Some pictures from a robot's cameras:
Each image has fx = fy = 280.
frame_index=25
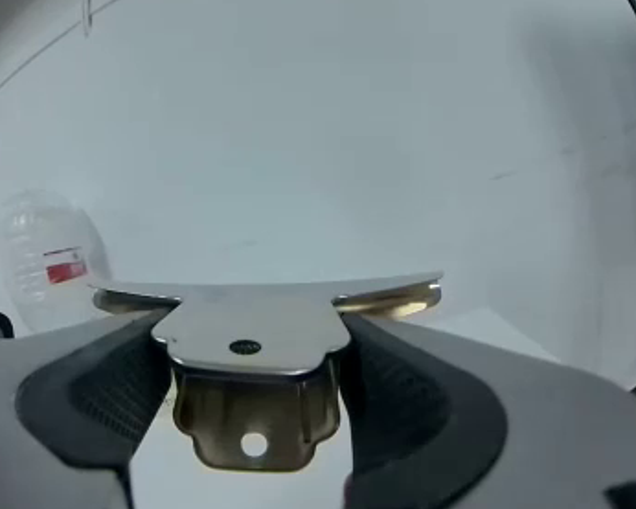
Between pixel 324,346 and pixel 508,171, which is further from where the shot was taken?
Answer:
Pixel 508,171.
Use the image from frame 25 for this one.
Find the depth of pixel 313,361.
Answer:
7.5 centimeters.
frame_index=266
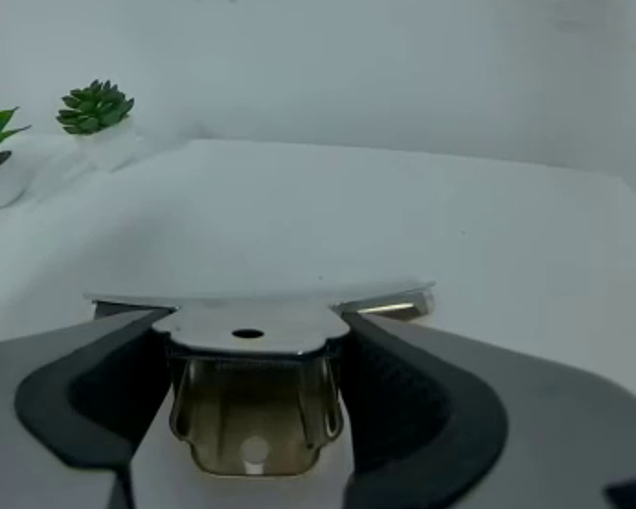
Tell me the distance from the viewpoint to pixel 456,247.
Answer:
18.3 centimeters.
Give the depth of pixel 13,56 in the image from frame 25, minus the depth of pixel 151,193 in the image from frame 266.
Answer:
45.7 centimeters.
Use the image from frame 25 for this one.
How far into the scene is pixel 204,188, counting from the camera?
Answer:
76.0 centimeters.
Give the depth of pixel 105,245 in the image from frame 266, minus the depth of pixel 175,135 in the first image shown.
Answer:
-57.0 centimeters.
